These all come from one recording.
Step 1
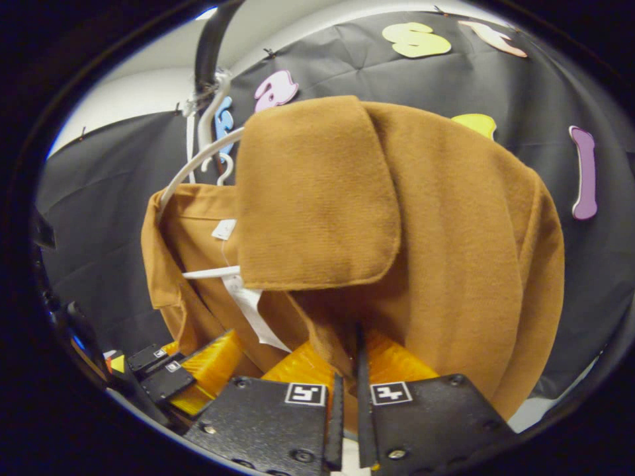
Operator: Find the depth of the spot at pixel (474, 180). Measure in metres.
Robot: approximately 0.061 metres
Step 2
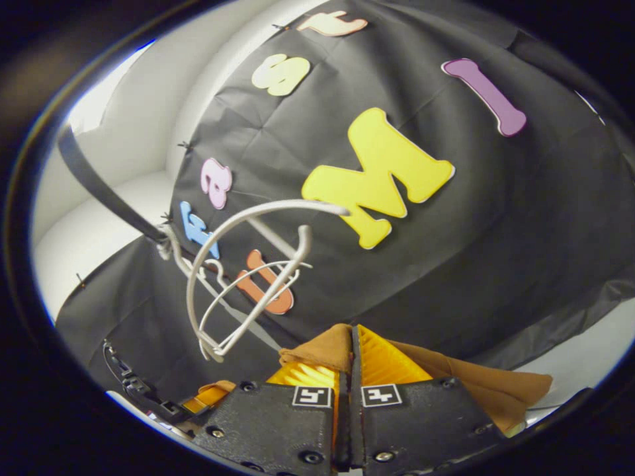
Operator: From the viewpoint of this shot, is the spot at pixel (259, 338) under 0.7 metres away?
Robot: no
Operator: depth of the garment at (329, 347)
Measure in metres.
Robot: approximately 0.106 metres
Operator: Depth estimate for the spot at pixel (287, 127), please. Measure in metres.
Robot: approximately 0.599 metres
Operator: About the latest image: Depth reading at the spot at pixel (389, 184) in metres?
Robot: approximately 0.502 metres
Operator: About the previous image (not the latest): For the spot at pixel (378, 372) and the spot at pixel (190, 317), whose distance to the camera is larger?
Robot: the spot at pixel (190, 317)
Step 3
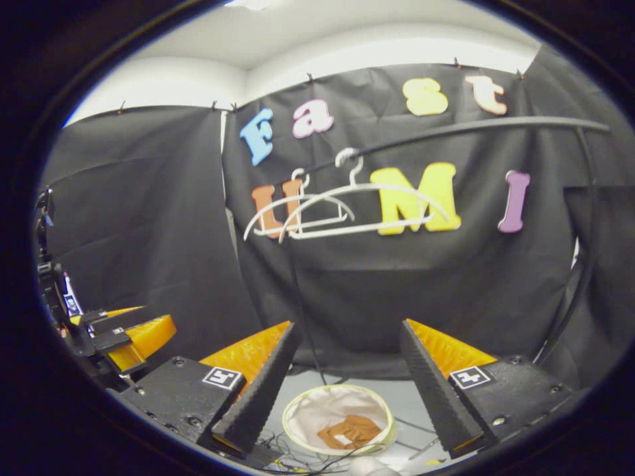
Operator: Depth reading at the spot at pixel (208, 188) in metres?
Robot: approximately 1.056 metres
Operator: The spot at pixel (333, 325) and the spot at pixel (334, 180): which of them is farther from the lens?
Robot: the spot at pixel (333, 325)
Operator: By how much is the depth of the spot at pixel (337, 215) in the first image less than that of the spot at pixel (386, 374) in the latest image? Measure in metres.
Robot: 0.922 metres
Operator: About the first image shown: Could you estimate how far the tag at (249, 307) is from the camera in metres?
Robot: approximately 0.157 metres
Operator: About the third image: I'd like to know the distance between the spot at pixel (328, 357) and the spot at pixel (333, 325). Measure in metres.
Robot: approximately 0.322 metres
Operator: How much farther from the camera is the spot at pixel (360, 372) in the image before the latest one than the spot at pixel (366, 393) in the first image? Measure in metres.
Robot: 0.026 metres
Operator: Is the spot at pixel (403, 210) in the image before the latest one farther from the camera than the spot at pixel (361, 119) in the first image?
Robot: yes
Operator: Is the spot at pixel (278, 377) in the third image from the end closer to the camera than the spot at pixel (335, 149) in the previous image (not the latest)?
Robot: yes
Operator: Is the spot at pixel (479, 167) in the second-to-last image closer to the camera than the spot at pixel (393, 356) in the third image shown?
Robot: yes
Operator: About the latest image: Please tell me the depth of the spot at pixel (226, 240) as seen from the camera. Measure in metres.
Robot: approximately 1.173 metres
